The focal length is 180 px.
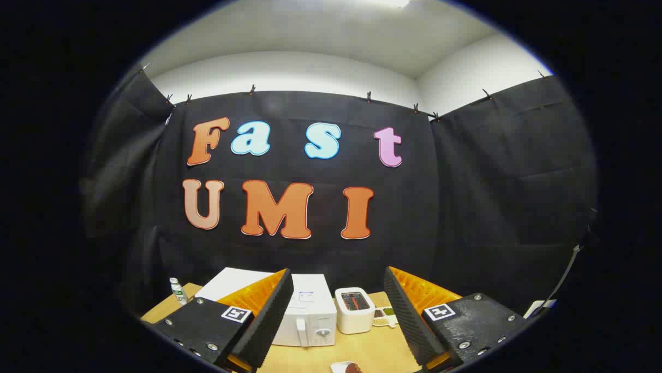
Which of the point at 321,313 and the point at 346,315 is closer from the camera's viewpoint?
the point at 321,313

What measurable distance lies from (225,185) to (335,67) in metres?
1.370

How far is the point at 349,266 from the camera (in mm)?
859

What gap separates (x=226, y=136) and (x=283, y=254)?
806 millimetres

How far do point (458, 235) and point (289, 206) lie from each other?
98.2cm

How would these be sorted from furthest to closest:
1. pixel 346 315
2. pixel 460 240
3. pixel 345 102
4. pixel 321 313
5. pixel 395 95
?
pixel 395 95, pixel 345 102, pixel 460 240, pixel 346 315, pixel 321 313

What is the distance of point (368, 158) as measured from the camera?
3.143 ft

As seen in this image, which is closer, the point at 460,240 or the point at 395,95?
the point at 460,240

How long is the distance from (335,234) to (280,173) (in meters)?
0.445

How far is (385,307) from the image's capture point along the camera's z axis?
2.023 feet

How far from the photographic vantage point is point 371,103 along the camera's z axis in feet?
3.391

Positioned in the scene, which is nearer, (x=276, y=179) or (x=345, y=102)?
(x=276, y=179)

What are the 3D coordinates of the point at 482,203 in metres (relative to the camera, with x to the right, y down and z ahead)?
(0.840, 0.090, 0.722)

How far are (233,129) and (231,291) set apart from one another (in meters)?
0.918

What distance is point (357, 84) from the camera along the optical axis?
3.998 feet

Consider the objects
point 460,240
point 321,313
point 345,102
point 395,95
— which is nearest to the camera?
point 321,313

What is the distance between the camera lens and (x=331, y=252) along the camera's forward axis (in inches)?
33.82

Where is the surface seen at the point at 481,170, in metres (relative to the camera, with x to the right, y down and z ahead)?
(0.859, -0.127, 0.751)

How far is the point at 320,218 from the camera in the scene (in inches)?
34.38

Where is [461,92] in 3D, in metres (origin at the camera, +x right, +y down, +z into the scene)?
(1.041, -0.909, 0.951)

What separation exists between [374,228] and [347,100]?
89.4cm

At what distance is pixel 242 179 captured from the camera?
2.743ft

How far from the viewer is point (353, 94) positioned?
1188 millimetres
